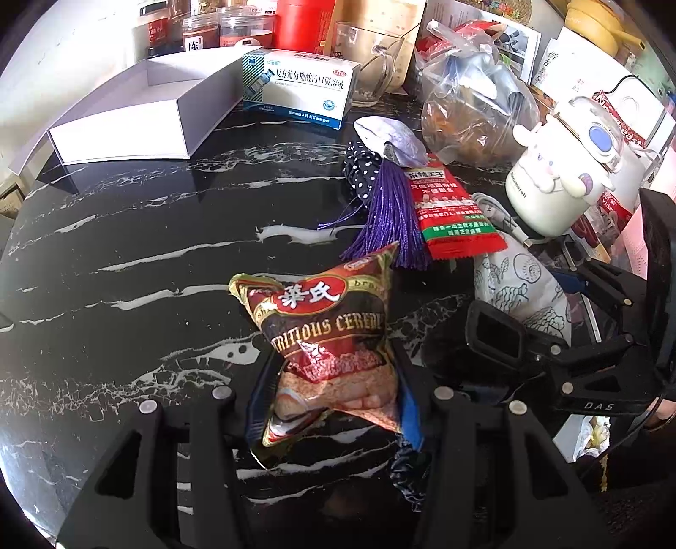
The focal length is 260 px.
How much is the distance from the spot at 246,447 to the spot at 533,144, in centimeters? 32.9 centimeters
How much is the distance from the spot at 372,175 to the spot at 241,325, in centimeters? 15.1 centimeters
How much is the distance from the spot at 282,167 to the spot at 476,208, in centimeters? 17.5 centimeters
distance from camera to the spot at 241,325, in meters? 0.147 meters
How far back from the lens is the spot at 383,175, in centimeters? 19.2 centimeters
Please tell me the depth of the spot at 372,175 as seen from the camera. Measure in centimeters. 20.0 centimeters
